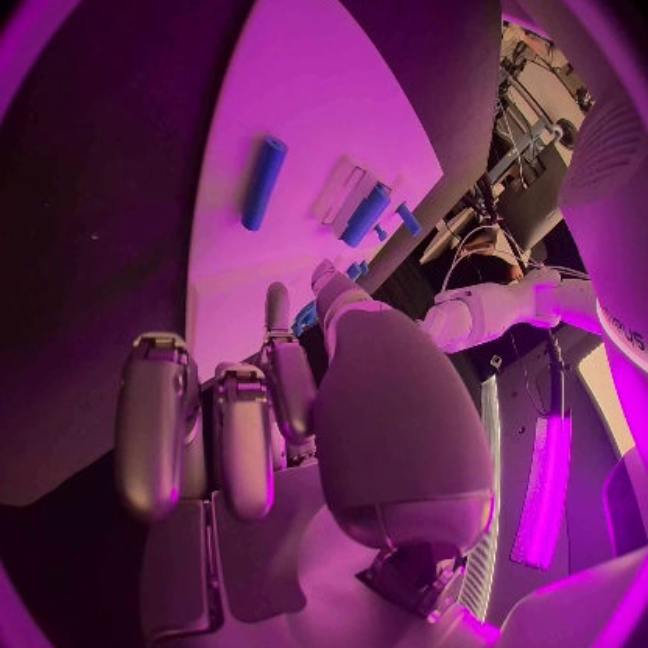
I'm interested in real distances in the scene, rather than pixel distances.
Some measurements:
Between the point at <430, 128> and the point at <172, 142>, what's the distance? No need to be exact.
=> 265 mm
Let me check the distance from the point at <287, 207> to the point at <161, 273>. No need to be exact.
=> 106 mm
Find the distance between the point at <268, 162> and the point at <385, 161>. No need to be exact.
=> 149 mm
